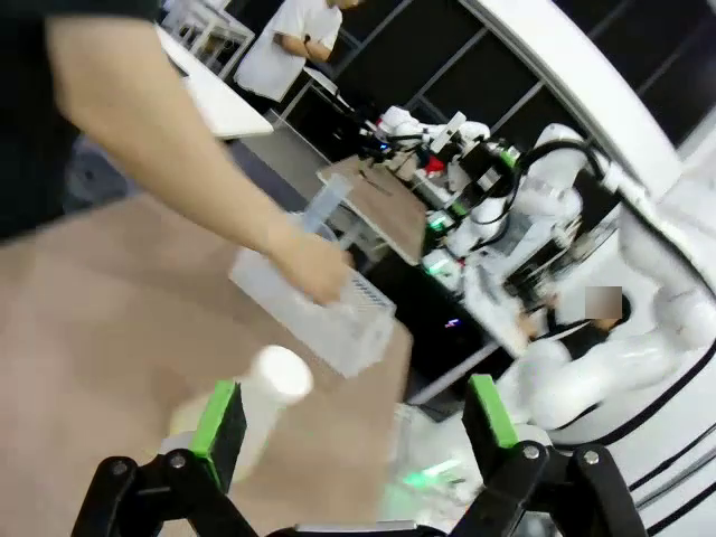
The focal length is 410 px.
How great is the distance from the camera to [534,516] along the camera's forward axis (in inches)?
33.95

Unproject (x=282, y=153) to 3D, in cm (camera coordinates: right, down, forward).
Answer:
(-77.1, -126.8, 403.4)

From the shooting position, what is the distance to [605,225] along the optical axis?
404.7 centimetres

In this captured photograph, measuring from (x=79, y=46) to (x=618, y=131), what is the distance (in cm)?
474.5

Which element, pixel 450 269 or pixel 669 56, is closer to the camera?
pixel 450 269

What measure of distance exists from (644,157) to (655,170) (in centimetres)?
22.2

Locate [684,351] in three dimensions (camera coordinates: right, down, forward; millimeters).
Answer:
(614, 142, 572)

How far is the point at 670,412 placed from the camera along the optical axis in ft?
7.05

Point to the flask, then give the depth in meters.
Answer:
(261, 403), 0.346 meters

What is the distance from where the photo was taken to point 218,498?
8.4 cm

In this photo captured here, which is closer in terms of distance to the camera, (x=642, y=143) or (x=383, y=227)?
(x=383, y=227)

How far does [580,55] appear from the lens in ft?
10.96

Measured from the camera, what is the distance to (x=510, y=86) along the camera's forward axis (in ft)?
12.54

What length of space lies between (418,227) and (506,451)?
7.099 ft

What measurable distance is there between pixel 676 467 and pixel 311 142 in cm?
476.6

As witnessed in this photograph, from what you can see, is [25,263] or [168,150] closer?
[168,150]

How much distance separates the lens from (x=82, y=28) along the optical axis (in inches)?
9.32

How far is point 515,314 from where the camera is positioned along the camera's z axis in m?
2.32
